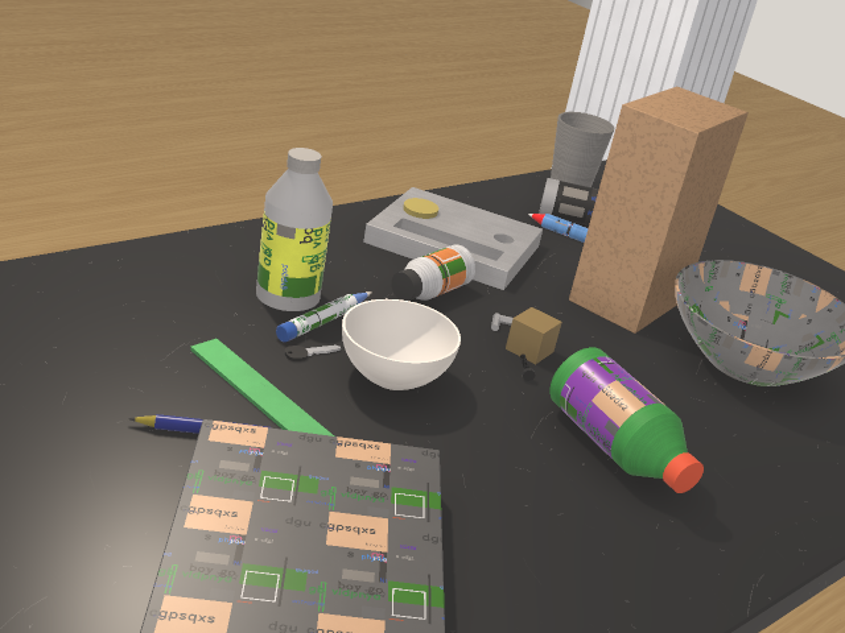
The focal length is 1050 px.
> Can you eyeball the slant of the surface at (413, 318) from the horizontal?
About 75°
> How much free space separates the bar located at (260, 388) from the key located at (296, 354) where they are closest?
About 39 millimetres
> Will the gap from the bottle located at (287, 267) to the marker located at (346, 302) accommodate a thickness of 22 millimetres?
No
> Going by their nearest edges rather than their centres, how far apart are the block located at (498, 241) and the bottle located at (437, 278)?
About 12 millimetres
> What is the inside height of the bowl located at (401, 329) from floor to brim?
About 48 millimetres
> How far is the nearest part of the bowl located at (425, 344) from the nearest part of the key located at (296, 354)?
About 23 millimetres
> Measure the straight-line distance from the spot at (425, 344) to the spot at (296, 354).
About 117 millimetres
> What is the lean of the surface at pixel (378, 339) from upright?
About 41°
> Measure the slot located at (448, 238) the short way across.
About 27 millimetres
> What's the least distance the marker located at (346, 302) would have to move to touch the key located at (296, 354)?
About 7 millimetres
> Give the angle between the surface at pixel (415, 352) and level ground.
About 44°
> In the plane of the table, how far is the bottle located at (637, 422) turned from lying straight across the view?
About 60°
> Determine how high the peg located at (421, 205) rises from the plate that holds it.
About 6 millimetres
